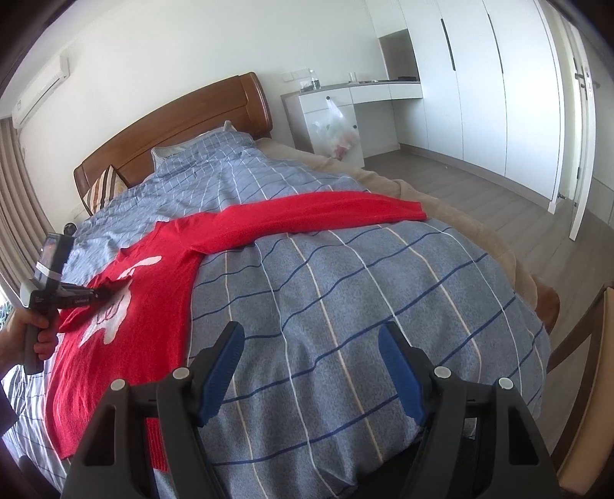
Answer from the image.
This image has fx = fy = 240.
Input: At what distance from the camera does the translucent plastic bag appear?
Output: about 152.4 cm
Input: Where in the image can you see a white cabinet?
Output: (307, 111)
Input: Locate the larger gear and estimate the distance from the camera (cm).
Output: I don't see the larger gear anywhere in the frame.
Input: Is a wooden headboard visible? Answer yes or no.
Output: yes
